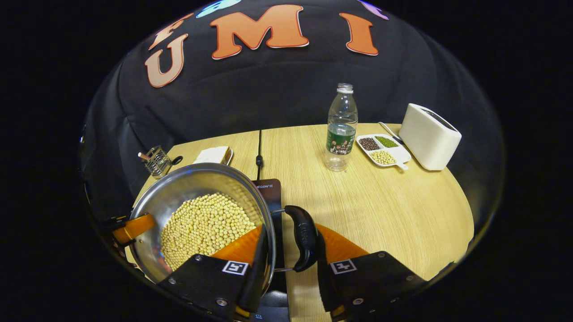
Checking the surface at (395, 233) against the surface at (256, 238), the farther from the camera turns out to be the surface at (395, 233).
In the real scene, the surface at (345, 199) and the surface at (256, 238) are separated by 0.22 m, point to point.
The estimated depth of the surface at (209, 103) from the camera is 0.46 m.
